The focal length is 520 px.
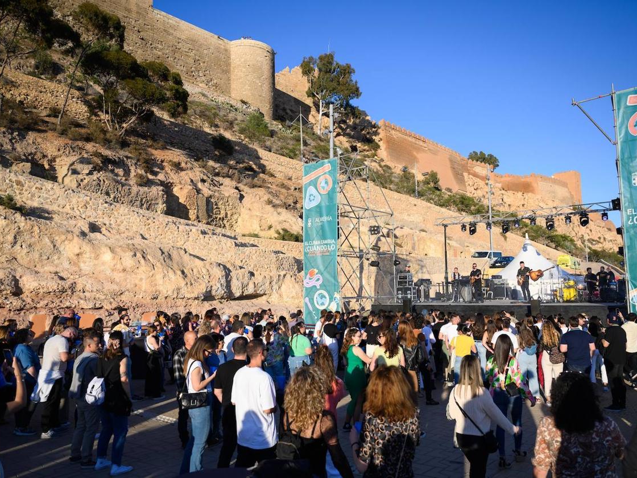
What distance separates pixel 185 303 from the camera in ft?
48.0

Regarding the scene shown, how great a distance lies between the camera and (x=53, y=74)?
107 ft

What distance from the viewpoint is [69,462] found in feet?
17.7

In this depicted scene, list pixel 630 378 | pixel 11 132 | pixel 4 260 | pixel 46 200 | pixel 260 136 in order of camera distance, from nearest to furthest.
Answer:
pixel 630 378, pixel 4 260, pixel 46 200, pixel 11 132, pixel 260 136

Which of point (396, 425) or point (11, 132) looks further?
point (11, 132)

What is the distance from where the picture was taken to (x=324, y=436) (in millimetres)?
3373

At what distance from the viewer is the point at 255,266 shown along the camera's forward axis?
713 inches

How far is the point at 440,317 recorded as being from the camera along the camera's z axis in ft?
35.4

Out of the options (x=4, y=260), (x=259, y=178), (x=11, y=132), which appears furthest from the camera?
(x=259, y=178)

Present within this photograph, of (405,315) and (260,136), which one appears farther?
(260,136)

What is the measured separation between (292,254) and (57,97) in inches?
613

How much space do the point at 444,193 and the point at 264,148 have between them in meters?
26.3

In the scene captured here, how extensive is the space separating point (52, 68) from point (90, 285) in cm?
2571

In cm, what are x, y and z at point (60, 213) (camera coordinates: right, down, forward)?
(-751, -74, 1519)

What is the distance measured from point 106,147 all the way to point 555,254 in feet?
116

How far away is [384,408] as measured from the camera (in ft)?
10.3

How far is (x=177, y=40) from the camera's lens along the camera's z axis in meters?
47.9

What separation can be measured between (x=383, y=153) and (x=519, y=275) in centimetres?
4492

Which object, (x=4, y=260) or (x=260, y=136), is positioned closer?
(x=4, y=260)

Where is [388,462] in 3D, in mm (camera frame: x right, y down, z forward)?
(416, 1325, 3066)

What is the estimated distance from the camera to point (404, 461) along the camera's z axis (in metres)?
3.09

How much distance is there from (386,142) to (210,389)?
59625mm

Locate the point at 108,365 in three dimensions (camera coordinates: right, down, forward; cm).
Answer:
(-201, 120, 498)
